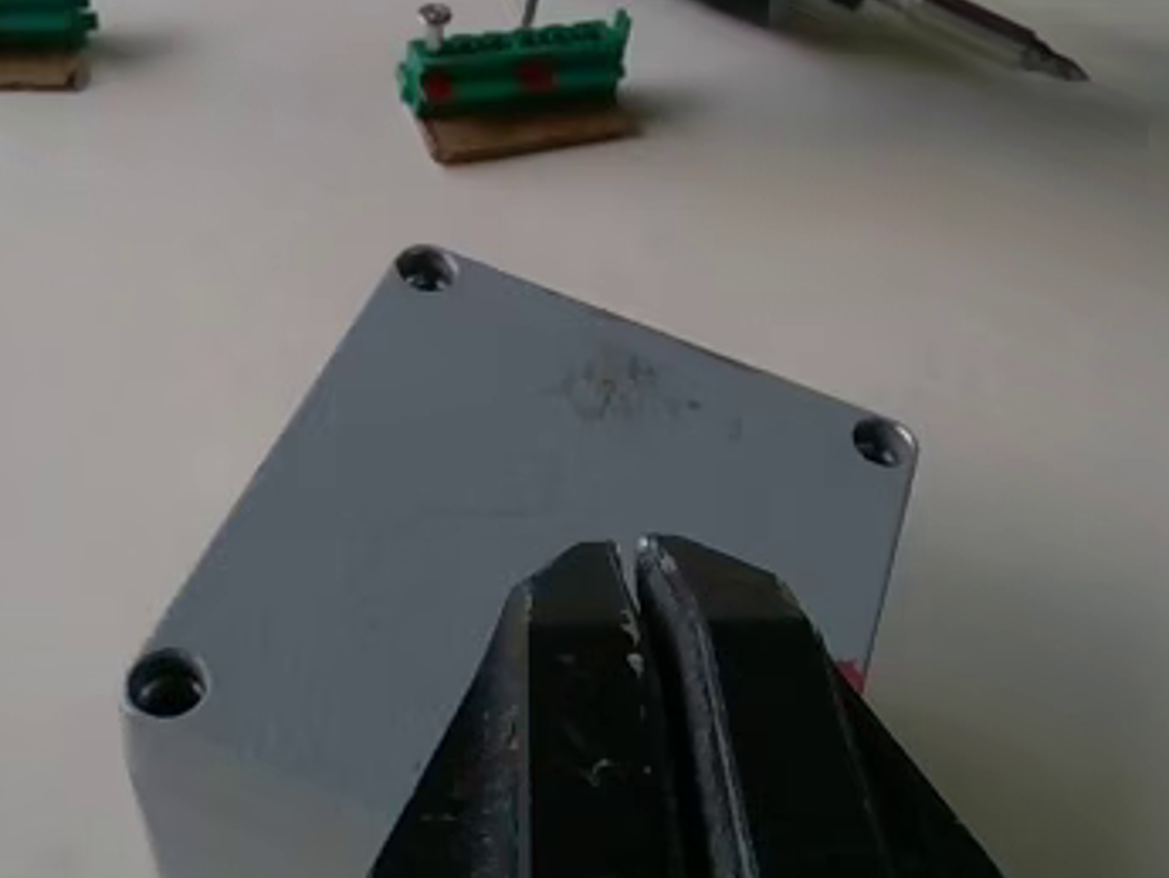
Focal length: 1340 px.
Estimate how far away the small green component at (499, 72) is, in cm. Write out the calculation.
True size: about 4.6 cm
Edge pixels: (402, 85), (624, 56)
Size in the image = sqrt((624 - 402)^2 + (85 - 56)^2) = 224 px
Depth = focal length * true size / size in the image = 1340 * 4.6 / 224 = 27.5 cm
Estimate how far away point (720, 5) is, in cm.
31.0
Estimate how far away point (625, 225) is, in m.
0.264
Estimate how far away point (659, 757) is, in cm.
6.8
